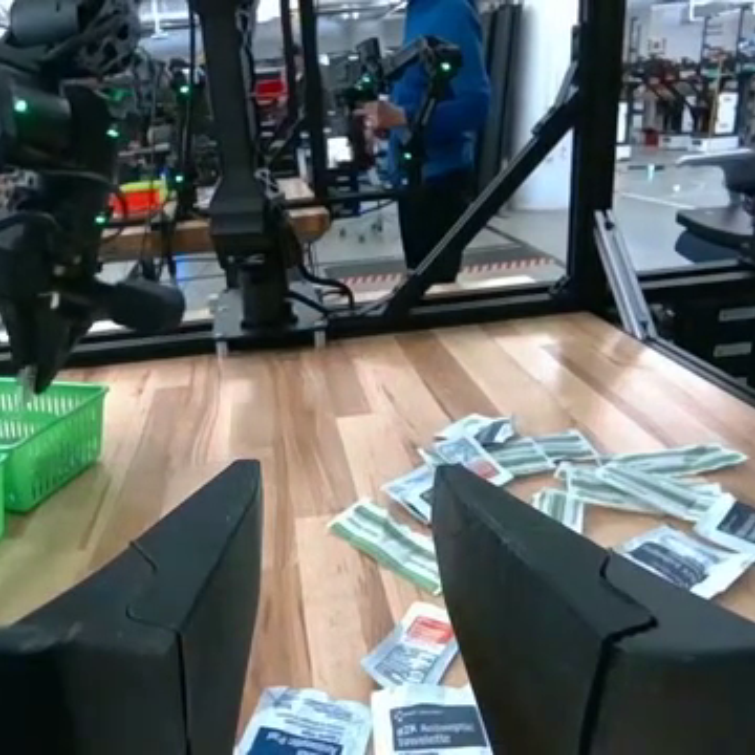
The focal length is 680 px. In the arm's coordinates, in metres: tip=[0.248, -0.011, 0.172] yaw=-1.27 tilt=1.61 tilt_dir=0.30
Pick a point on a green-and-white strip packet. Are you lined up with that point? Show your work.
Green-and-white strip packet: at (384, 537)
Where the gripper would land if lowered straight down: below the image
Offset right in the image: about 0.024 m
Offset up in the image: about 0.264 m
Image right, in the arm's axes = (cos(yaw), sin(yaw)) = (cos(-1.27), sin(-1.27)) = (0.296, -0.955)
Image up, in the arm's axes = (-sin(yaw), cos(yaw)) = (0.955, 0.296)
Move = offset right * image right + offset up * image up = 0.024 * (0.296, -0.955) + 0.264 * (0.955, 0.296) = (0.259, 0.055) m
Target = tip + move = (0.248, -0.011) + (0.259, 0.055) = (0.507, 0.044) m
Distance to move = sqrt(0.259^2 + 0.055^2) = 0.265 m
Lined up (within 0.02 m)? 0.265 >= 0.02, so no
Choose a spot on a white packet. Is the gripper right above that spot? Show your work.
White packet: at (412, 657)
Where the gripper would land if lowered straight down: below the image
Offset right in the image: about 0.025 m
Offset up in the image: about 0.167 m
Image right, in the arm's axes = (cos(yaw), sin(yaw)) = (cos(-1.27), sin(-1.27)) = (0.296, -0.955)
Image up, in the arm's axes = (-sin(yaw), cos(yaw)) = (0.955, 0.296)
Move = offset right * image right + offset up * image up = 0.025 * (0.296, -0.955) + 0.167 * (0.955, 0.296) = (0.167, 0.026) m
Target = tip + move = (0.248, -0.011) + (0.167, 0.026) = (0.415, 0.015) m
Distance to move = sqrt(0.167^2 + 0.026^2) = 0.169 m
Lined up (within 0.02 m)? 0.169 >= 0.02, so no
